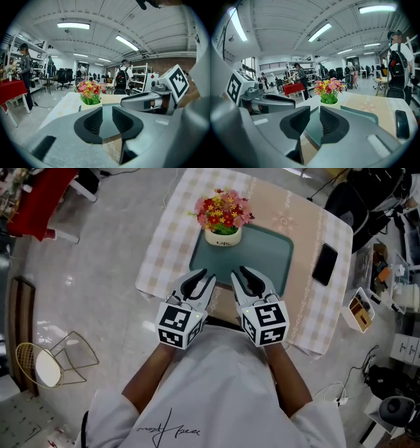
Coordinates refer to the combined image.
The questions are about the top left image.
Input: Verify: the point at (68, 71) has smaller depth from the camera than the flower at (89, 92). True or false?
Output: false
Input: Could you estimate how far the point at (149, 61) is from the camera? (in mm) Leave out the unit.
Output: 2262
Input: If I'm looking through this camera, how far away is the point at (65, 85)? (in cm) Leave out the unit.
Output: 263
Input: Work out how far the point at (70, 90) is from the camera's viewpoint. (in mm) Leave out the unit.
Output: 2344
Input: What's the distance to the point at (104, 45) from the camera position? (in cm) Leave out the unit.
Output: 256
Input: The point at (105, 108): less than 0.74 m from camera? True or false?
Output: true
